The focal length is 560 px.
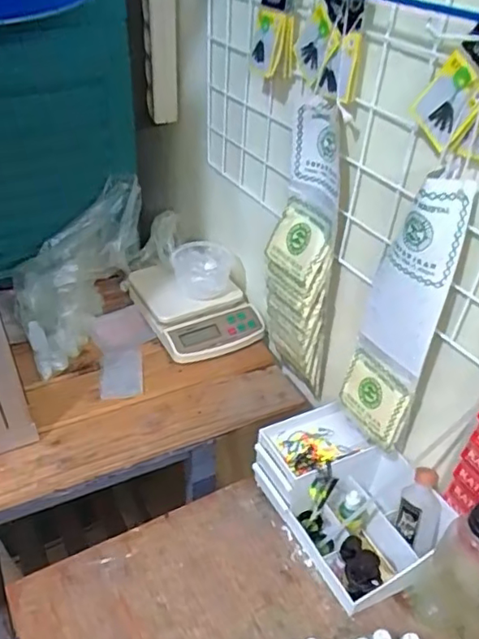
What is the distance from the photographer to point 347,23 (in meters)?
0.553

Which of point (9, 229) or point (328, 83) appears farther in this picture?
point (9, 229)

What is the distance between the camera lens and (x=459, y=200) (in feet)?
1.672

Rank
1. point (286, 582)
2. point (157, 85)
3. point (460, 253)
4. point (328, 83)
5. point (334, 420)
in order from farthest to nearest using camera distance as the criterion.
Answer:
point (157, 85) > point (334, 420) > point (286, 582) > point (328, 83) > point (460, 253)

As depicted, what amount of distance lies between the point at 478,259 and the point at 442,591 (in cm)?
38.3

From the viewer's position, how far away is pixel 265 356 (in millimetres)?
856

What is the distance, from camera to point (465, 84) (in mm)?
476

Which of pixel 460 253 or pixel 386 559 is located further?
pixel 386 559

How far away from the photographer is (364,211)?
66.1 cm

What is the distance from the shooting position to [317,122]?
24.79 inches

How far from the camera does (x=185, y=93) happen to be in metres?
0.857

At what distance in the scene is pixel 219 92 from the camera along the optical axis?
0.779 m

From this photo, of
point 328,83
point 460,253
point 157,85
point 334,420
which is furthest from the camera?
point 157,85

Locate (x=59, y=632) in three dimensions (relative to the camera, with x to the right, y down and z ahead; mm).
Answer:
(-205, 358, 591)

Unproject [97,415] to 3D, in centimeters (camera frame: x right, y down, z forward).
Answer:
(-19.6, 13.3, 75.4)

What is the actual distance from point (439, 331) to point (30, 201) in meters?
0.692

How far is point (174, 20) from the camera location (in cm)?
77.2

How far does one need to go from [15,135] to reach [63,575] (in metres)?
0.601

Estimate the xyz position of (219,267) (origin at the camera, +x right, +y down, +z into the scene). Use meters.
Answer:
(-0.034, -0.080, 0.918)

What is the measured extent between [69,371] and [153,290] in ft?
0.710

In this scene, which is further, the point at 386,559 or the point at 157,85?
the point at 157,85

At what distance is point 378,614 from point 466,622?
95mm

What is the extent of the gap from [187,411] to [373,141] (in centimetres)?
39.9
